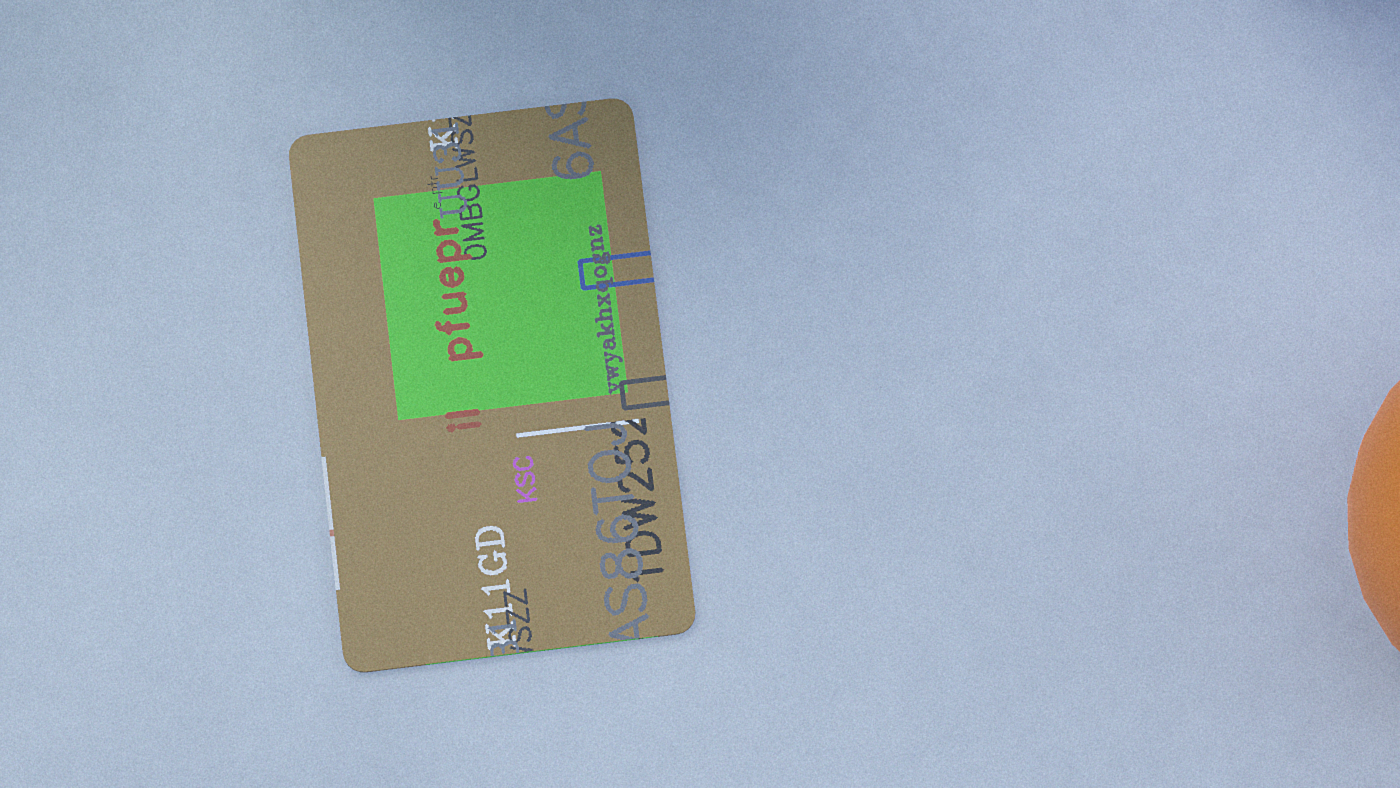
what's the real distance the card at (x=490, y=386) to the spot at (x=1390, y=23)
approx. 152 mm

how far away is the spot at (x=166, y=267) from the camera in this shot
approx. 897 mm

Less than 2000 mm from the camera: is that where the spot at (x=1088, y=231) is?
yes

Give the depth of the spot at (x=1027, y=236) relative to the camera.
approx. 896 mm

